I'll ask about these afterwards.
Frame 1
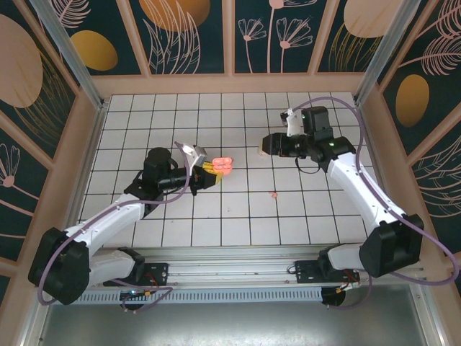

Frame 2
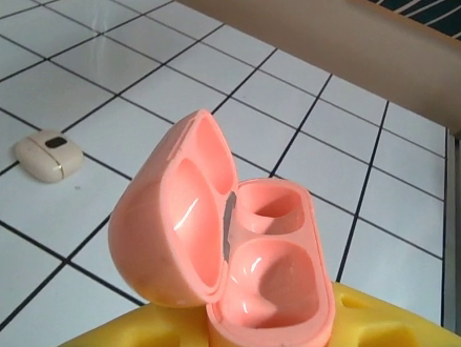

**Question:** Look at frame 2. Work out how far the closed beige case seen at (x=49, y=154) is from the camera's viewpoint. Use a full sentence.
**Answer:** Relative to the camera, the closed beige case seen at (x=49, y=154) sits at a depth of 36.3 cm.

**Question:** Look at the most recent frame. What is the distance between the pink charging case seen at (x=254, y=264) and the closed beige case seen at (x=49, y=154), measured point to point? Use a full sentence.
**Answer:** The direct distance between the pink charging case seen at (x=254, y=264) and the closed beige case seen at (x=49, y=154) works out to 32.7 cm.

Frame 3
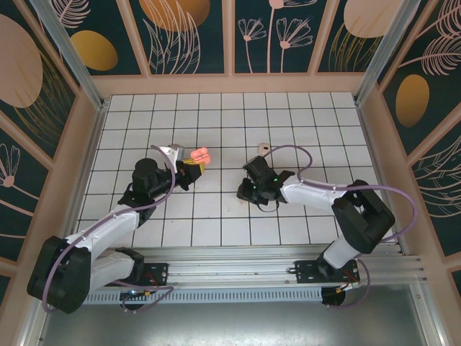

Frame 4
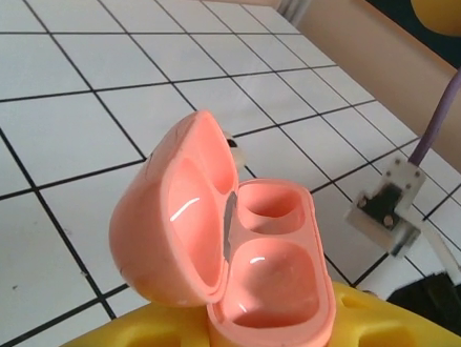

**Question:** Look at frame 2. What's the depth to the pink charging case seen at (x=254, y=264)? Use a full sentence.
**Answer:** The pink charging case seen at (x=254, y=264) lies at roughly 8.0 cm from the camera.

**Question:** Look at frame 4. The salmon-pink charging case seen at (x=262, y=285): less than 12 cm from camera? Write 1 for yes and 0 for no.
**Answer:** 1

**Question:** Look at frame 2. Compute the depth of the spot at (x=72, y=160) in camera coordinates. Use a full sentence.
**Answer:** The z-distance from the camera to the spot at (x=72, y=160) is 37.3 cm.

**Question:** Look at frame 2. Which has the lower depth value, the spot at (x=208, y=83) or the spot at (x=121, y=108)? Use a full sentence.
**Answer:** Of the spot at (x=208, y=83) and the spot at (x=121, y=108), the one in front from the camera's view is the spot at (x=121, y=108).

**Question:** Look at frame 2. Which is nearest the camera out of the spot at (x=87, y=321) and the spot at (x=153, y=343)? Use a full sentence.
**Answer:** In the depth comparison of the spot at (x=87, y=321) and the spot at (x=153, y=343), the closer one is the spot at (x=153, y=343).

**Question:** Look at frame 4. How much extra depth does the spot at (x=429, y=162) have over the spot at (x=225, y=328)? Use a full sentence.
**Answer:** The spot at (x=429, y=162) is more remote from the camera than the spot at (x=225, y=328) by 57.1 cm.

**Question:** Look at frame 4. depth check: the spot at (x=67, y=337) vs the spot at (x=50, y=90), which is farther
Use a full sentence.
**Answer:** Of the spot at (x=67, y=337) and the spot at (x=50, y=90), the one sitting further away is the spot at (x=50, y=90).

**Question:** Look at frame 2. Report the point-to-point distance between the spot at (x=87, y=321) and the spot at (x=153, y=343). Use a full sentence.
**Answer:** The straight-line distance between the spot at (x=87, y=321) and the spot at (x=153, y=343) is 25.2 cm.

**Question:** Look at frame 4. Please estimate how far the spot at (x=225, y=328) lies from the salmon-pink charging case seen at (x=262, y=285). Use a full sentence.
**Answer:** The distance of the spot at (x=225, y=328) from the salmon-pink charging case seen at (x=262, y=285) is about 1.4 cm.

